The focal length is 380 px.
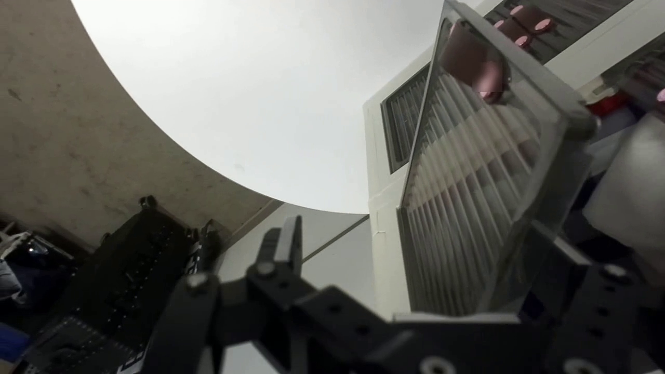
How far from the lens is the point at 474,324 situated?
9.5 centimetres

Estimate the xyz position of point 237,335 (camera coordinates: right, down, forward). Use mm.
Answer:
(-28, 43, 112)

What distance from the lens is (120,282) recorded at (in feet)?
5.08

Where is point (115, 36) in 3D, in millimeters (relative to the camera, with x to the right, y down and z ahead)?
(-360, -251, 627)

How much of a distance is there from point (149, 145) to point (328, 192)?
51.66 inches

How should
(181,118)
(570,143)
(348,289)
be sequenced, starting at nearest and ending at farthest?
1. (570,143)
2. (181,118)
3. (348,289)

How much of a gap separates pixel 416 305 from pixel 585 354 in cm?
20.9

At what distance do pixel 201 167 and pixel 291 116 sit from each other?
4.131 feet

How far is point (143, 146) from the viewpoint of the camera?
1.78 meters

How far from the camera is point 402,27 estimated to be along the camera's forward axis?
0.59 meters

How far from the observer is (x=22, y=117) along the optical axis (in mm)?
1738

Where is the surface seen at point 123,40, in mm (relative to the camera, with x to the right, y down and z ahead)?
(-346, -244, 629)

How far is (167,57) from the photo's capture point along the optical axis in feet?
2.11

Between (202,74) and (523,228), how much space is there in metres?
0.62

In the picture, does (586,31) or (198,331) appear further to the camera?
(586,31)

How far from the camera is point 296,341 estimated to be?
9.7 cm

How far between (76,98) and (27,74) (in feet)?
0.65

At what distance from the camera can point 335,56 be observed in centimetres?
62.2

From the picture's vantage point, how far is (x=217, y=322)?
3.89 inches

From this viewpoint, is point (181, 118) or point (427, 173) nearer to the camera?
point (427, 173)

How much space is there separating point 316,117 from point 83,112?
149.6cm

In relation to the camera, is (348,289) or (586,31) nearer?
(586,31)

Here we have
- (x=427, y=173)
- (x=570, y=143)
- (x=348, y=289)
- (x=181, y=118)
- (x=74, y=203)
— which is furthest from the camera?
(x=74, y=203)
